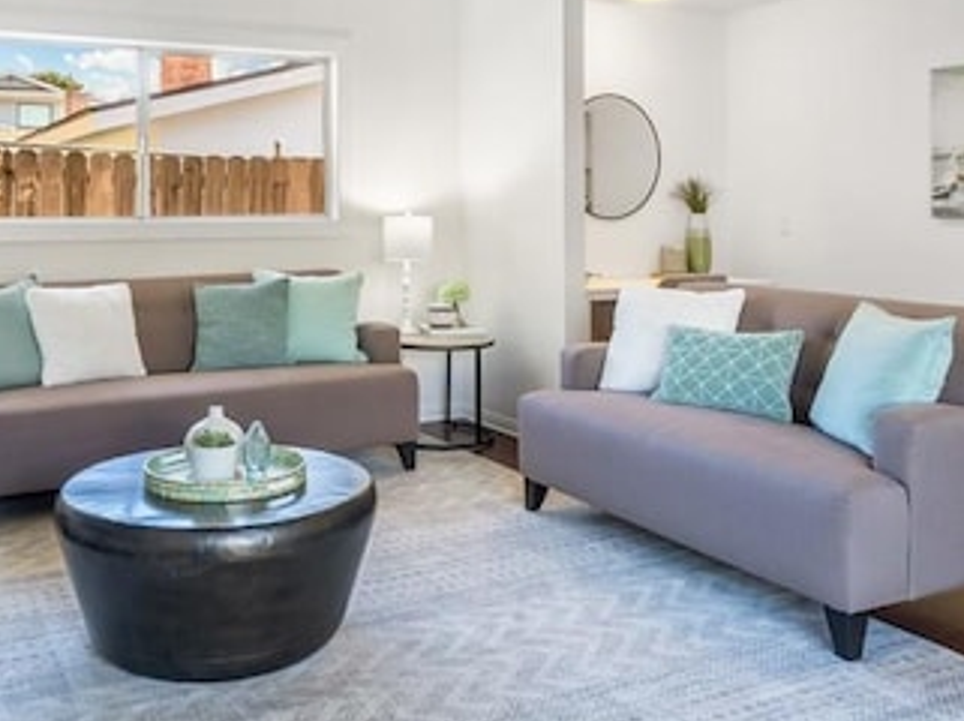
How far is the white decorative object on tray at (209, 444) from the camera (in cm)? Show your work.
Opposite edges: (214, 404), (214, 483)
True size ≈ 21.0 cm
Apparent size = 483 - 404 = 79 px
Focal length ≈ 1000 px
Distance = focal length × true size / apparent size = 1000 × 21.0 / 79 = 265.8 cm
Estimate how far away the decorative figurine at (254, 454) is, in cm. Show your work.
Opposite edges: (256, 419), (256, 481)
True size ≈ 17.1 cm
Apparent size = 481 - 419 = 62 px
Distance = focal length × true size / apparent size = 1000 × 17.1 / 62 = 275.8 cm
